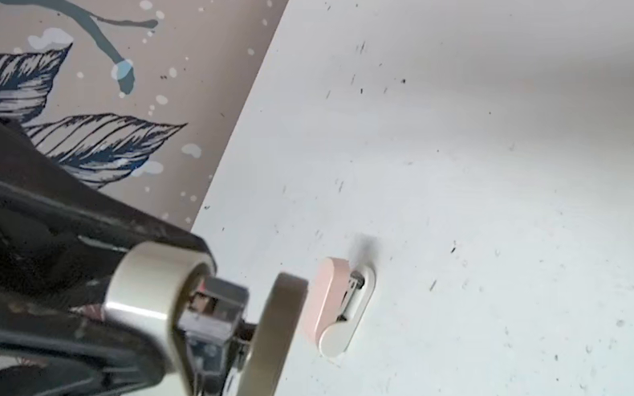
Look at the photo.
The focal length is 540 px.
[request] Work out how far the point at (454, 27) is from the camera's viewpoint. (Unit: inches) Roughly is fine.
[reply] I'd estimate 18 in.
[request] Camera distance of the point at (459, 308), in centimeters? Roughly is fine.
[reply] 36 cm or so.
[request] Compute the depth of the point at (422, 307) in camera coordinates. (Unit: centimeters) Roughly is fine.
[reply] Approximately 39 cm.
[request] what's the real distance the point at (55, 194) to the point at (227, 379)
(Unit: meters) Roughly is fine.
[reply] Looks like 0.06 m.
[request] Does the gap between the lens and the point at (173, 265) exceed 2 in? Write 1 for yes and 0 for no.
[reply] 1
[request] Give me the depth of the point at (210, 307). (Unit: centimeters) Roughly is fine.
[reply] 14 cm from the camera.
